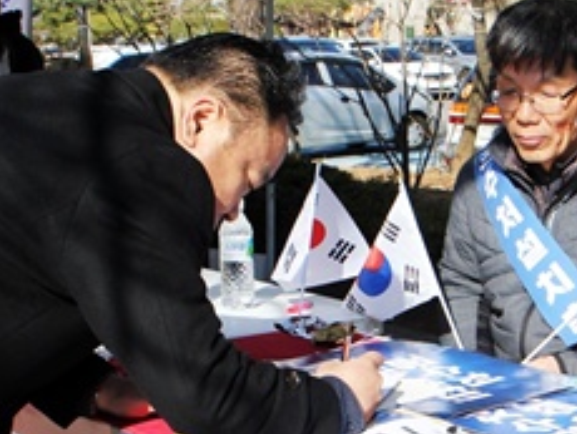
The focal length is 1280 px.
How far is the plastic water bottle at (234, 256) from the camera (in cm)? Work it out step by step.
Opposite edges: (240, 206), (244, 306)
Actual size ~ 27.6 cm
Apparent size = sqrt((244 - 240)**2 + (306 - 206)**2) = 100 px
Depth = focal length * actual size / apparent size = 1280 * 27.6 / 100 = 353.3 cm
